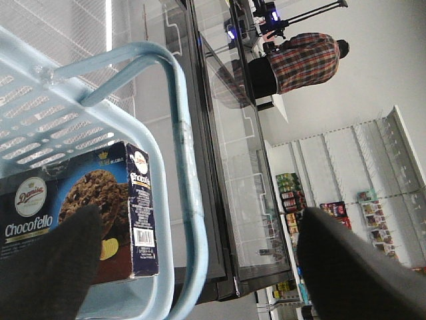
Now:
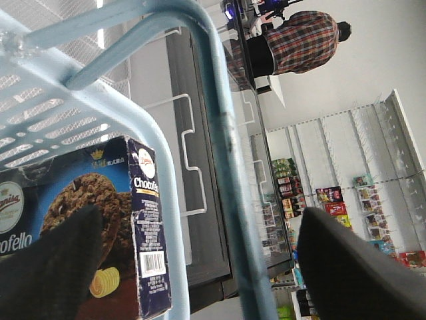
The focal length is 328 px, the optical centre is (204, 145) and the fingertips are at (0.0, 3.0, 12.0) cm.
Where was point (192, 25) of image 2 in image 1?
[164, 64]
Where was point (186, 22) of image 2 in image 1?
[161, 62]
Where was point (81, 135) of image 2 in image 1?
[91, 142]
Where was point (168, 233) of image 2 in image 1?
[157, 217]
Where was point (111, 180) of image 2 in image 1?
[113, 174]
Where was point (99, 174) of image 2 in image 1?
[104, 170]
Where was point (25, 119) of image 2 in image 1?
[49, 128]
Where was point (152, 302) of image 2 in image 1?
[142, 264]
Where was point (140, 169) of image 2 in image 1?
[135, 166]
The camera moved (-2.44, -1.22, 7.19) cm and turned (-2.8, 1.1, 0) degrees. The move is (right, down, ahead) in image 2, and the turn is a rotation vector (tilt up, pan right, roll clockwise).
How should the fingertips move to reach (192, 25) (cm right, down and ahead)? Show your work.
Match in image 1: (164, 64)
Lens distortion: small
With the camera's turn undone = (164, 64) rotated by (2.8, -1.1, 0) degrees = (157, 47)
Shift in x = 157 - 192 = -35 px
Pixels from centre = 157 - 204 = -47 px
Depth = (focal length * move right - pixels from centre * move ahead) / shift = (328 * (-2.44) - (-47) * 7.19) / (-35) = (-800.32 - (-337.93)) / (-35) = -462.39 / (-35) = 13.2 cm
Right of the camera = (x - centre x) * depth / focal length = (192 - 204) * 13.2 / 328 = -0.5 cm
Down from the camera = (y - centre y) * depth / focal length = (25 - 145) * 13.2 / 328 = -4.8 cm
From the fingertips = (right, down, depth) - fingertips = (-0.5, -4.8, 13.2) - (0.0, 3.0, 12.0) = (-0.5, -7.8, 1.2) cm
Between the fingers? no
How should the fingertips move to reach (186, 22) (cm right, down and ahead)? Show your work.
Match in image 1: (161, 62)
Lens distortion: small
With the camera's turn undone = (161, 62) rotated by (2.8, -1.1, 0) degrees = (154, 44)
Shift in x = 154 - 186 = -32 px
Pixels from centre = 154 - 204 = -50 px
Depth = (focal length * move right - pixels from centre * move ahead) / shift = (328 * (-2.44) - (-50) * 7.19) / (-32) = (-800.32 - (-359.5)) / (-32) = -440.82 / (-32) = 13.8 cm
Right of the camera = (x - centre x) * depth / focal length = (186 - 204) * 13.8 / 328 = -0.8 cm
Down from the camera = (y - centre y) * depth / focal length = (22 - 145) * 13.8 / 328 = -5.2 cm
From the fingertips = (right, down, depth) - fingertips = (-0.8, -5.2, 13.8) - (0.0, 3.0, 12.0) = (-0.8, -8.2, 1.8) cm
Between the fingers? no
